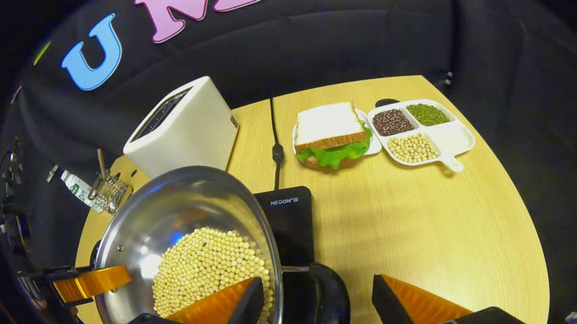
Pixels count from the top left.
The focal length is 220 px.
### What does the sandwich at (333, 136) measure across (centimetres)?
Probably around 11 centimetres.

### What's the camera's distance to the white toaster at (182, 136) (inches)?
It's 11 inches away.

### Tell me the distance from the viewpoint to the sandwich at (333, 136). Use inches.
Its depth is about 12 inches.

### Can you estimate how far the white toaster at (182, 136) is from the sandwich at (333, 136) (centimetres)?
22 centimetres or so.

